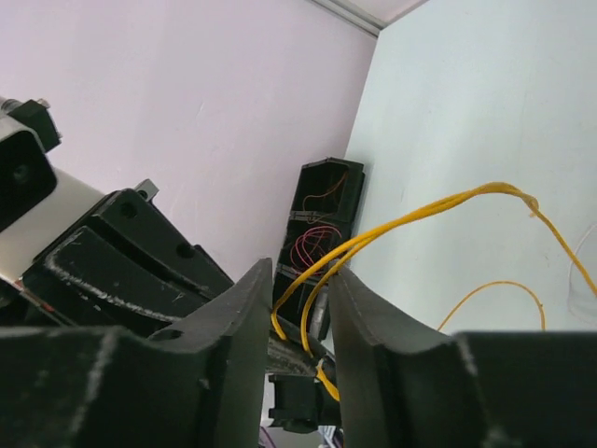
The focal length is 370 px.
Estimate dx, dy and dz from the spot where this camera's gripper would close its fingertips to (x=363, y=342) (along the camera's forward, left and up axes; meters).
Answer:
(-0.077, -0.013, -0.006)

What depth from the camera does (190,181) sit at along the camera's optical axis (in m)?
0.769

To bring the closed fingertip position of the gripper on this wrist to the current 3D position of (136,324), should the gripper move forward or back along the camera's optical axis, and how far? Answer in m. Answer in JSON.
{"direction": "forward", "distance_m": 0.022}

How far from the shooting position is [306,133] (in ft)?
2.810

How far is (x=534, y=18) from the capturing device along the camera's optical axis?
0.465 m

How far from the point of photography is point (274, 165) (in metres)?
0.836

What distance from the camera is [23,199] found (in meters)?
0.158

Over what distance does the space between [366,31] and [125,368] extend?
998 millimetres

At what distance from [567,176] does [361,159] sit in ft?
1.426

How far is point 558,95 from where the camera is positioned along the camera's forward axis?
1.343 ft

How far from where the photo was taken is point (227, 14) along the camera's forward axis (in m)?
0.760

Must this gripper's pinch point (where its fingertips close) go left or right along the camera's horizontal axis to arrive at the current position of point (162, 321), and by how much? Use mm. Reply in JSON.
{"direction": "left", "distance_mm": 66}

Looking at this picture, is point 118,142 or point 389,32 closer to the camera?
point 118,142

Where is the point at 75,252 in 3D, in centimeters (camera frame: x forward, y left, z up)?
(15.5, 9.8, -1.1)

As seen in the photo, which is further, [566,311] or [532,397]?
[566,311]

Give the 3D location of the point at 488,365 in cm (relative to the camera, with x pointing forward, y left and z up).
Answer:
(3.2, -1.6, -1.2)

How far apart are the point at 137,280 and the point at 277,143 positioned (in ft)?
2.307

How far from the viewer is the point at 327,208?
2.447 feet

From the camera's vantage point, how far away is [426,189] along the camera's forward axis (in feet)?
1.862

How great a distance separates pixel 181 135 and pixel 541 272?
667 millimetres

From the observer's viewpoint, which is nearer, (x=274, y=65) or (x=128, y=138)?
(x=128, y=138)

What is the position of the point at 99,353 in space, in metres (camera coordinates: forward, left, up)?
(0.033, 0.018, -0.011)

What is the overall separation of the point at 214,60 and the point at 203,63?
2.4cm

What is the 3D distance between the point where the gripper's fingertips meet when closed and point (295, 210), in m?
0.674

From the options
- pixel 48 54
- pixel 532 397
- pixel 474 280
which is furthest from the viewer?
pixel 48 54

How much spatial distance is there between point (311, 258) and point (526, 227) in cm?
41.8

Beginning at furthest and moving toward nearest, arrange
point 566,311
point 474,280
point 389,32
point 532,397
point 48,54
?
point 389,32
point 48,54
point 474,280
point 566,311
point 532,397
